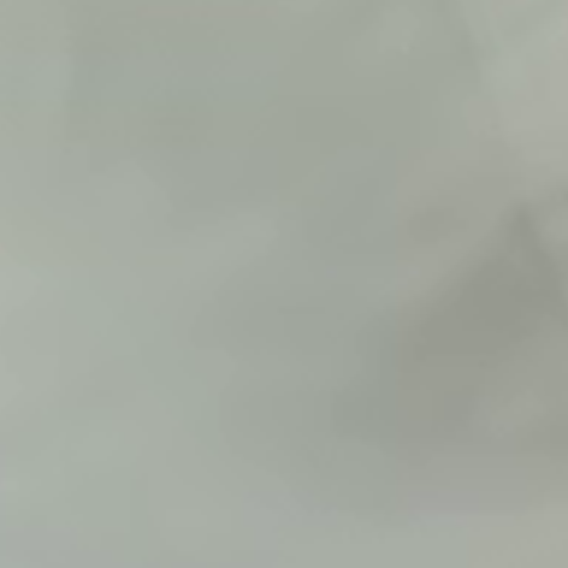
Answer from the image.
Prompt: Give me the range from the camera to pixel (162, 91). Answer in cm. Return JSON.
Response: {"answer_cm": 28.6}

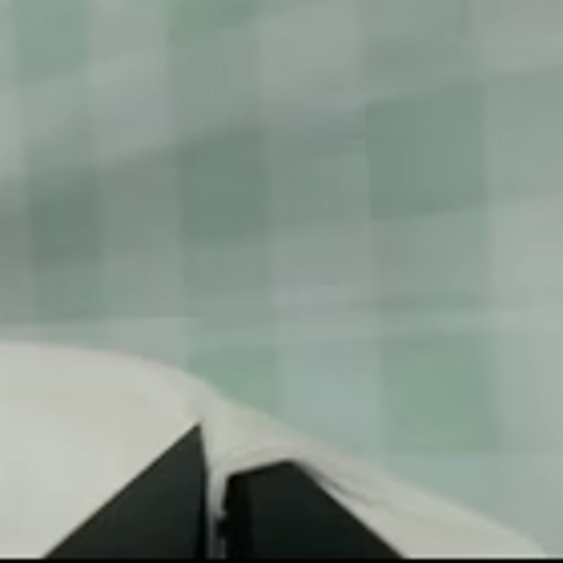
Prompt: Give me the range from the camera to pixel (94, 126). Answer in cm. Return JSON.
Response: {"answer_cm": 37.5}

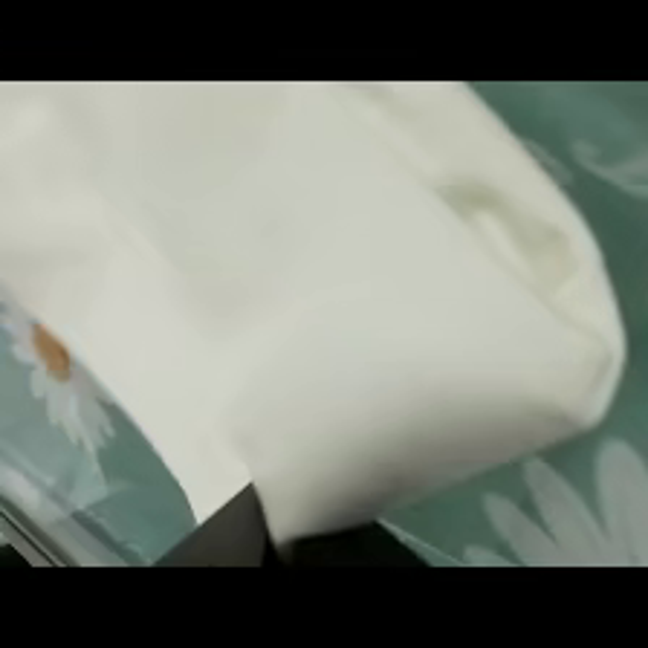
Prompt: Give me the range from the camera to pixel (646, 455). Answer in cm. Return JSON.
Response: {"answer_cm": 15.0}

